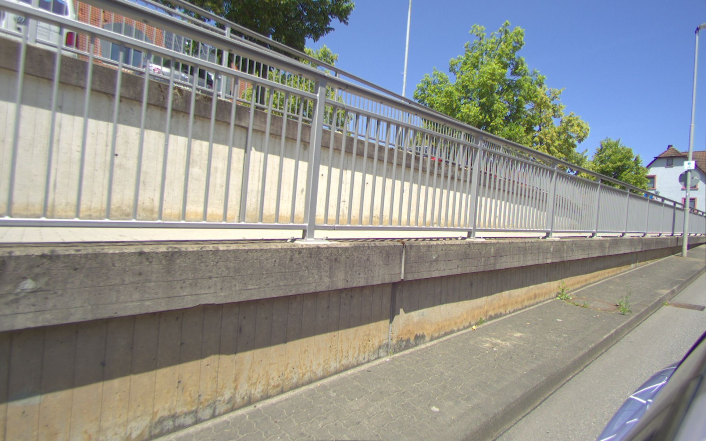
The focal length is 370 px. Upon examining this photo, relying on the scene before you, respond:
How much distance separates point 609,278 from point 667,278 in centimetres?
150

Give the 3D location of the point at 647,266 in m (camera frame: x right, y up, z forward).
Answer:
(7.97, -1.30, 9.73)

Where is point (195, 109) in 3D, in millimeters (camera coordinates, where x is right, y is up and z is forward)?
(-962, 646, 2297)

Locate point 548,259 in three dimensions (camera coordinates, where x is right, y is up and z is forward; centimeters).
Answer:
(301, -62, 551)

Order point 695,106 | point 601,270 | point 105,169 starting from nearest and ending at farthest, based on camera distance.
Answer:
point 105,169
point 601,270
point 695,106

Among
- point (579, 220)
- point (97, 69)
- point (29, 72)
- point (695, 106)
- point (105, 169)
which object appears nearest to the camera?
point (29, 72)

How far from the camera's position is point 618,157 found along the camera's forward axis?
34.0 meters

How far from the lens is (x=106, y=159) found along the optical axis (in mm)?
5043

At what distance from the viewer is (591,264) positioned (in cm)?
715

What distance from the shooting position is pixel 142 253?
1.95 m

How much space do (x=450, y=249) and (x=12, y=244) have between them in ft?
11.2

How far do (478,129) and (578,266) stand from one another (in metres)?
4.01

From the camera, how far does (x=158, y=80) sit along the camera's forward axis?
2094 millimetres

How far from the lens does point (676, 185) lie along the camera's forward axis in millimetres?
45317

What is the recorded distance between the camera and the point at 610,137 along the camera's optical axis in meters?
35.3

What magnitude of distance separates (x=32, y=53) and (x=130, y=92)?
0.42 meters

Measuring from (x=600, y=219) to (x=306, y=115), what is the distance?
7.39m

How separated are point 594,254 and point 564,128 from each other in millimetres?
21560

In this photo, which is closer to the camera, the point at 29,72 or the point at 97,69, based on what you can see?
the point at 29,72

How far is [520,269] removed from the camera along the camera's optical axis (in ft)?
16.8

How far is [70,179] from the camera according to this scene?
471 cm

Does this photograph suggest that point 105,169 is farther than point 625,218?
No
